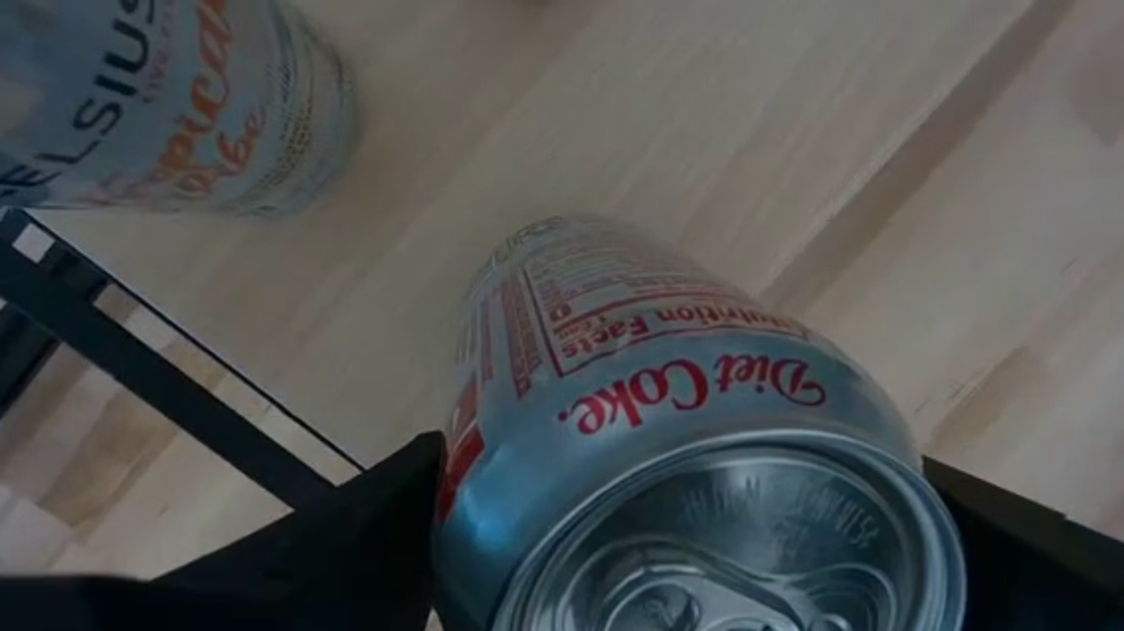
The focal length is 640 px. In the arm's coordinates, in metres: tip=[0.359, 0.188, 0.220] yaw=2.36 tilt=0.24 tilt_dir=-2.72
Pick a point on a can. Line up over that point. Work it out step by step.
Can: at (169, 107)
Where the gripper would land: (675, 474)
Gap right in the image: about -0.073 m
Gap up in the image: about 0.056 m
Image right, in the arm's axes = (cos(yaw), sin(yaw)) = (cos(2.36), sin(2.36)) = (-0.710, 0.704)
Image up, in the arm's axes = (-sin(yaw), cos(yaw)) = (-0.704, -0.710)
Move = gap right * image right + gap up * image up = -0.073 * (-0.710, 0.704) + 0.056 * (-0.704, -0.710) = (0.012, -0.091) m
Goal = tip + move = (0.359, 0.188) + (0.012, -0.091) = (0.371, 0.097) m
Distance to move = sqrt(0.012^2 + (-0.091)^2) = 0.092 m
Lined up before the move (within 0.02 m)? 0.092 >= 0.02, so no
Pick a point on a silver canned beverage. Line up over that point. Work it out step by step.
Silver canned beverage: at (701, 560)
Where the gripper would land: (675, 474)
Gap right in the image: about -0.005 m (measured parallel to the ground, though from here the point appears right of the landing spot)
Gap up in the image: about 0.004 m
Image right, in the arm's axes = (cos(yaw), sin(yaw)) = (cos(2.36), sin(2.36)) = (-0.710, 0.704)
Image up, in the arm's axes = (-sin(yaw), cos(yaw)) = (-0.704, -0.710)
Move = gap right * image right + gap up * image up = -0.005 * (-0.710, 0.704) + 0.004 * (-0.704, -0.710) = (0.001, -0.006) m
Goal = tip + move = (0.359, 0.188) + (0.001, -0.006) = (0.360, 0.182) m
Distance to move = sqrt(0.001^2 + (-0.006)^2) = 0.006 m
Lined up before the move (within 0.02 m)? 0.006 < 0.02, so yes
